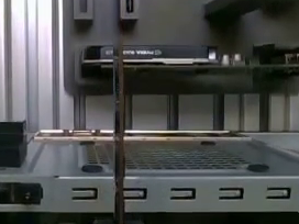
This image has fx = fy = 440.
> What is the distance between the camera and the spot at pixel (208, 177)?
about 20.3 cm
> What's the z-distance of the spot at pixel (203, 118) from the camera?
about 37.7 cm
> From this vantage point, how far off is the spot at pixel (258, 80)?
about 38.1 cm
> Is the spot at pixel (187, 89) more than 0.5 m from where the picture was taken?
no
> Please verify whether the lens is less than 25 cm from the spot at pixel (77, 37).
no
